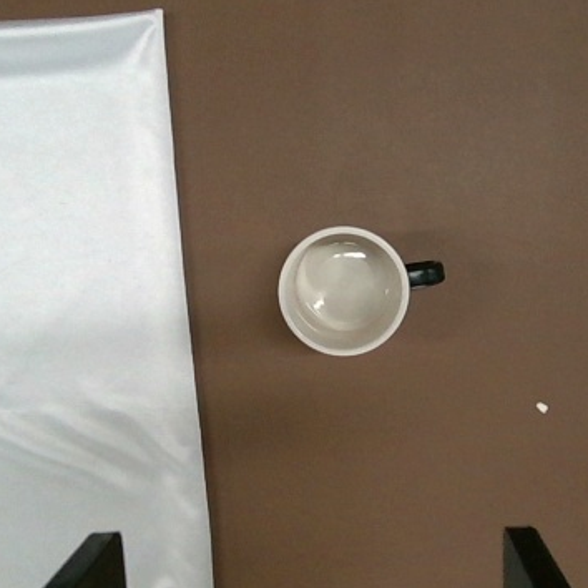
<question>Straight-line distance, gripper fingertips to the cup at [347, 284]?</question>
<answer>That's about 39.1 centimeters.</answer>
